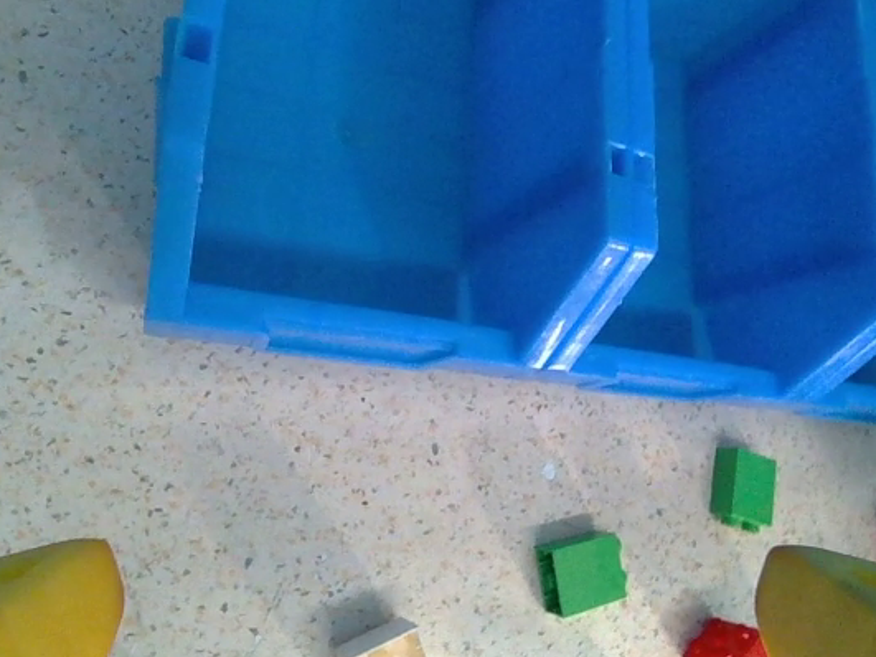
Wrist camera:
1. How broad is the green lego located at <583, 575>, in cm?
Somewhere near 4.0 cm.
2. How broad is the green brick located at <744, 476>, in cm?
Somewhere near 3.5 cm.
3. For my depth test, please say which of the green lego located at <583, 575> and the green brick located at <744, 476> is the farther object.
Farther: the green brick
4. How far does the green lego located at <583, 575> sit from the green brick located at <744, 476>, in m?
Roughly 0.120 m.
